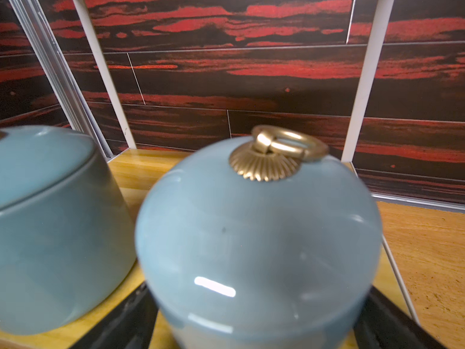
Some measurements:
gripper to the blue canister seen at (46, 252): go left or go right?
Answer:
left
